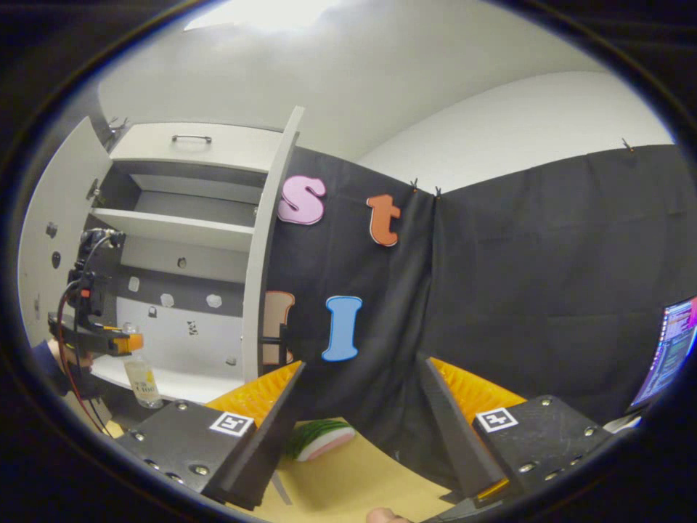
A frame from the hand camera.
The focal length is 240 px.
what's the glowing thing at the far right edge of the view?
It's a lit screen, likely a computer monitor.
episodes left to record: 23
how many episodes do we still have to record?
There are 23 episodes left to record.
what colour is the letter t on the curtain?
The letter t is orange-red.
How far off is the cabinet at (179,232) from point (206,258) (meters)? Roughly is fine. Number only.
0.22
Of the two, the cabinet at (179,232) and point (390,225), which one is farther back?
point (390,225)
Find the distance between point (390,225) and point (340,428). In meters, please. Roughly is fine. Number only.
0.91
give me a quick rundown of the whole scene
A fisheye view shows two gripper jaws with orange inner pads over a tan surface, with a green and white striped object between them. An open white cabinet stands on the left, with another gripper and a bottle in front of it. Black curtains with colourful letters hang behind, and a lit screen is at the right edge.
In three-dimensional space, how far apart are point (348,149) and point (433,238) (meters)? Roughly is fine. Number only.
1.96
